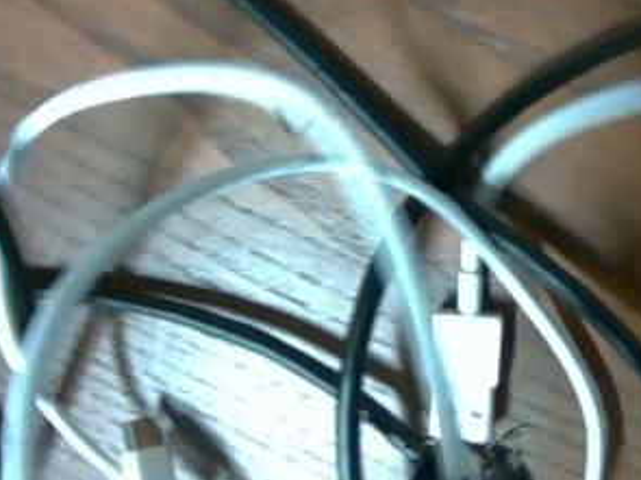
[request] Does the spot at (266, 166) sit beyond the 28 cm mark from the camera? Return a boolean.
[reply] False
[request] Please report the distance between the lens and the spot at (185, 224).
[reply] About 15.4 cm.
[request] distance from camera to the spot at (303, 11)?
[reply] About 13.7 cm.
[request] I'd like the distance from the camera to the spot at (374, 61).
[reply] About 13.4 cm.
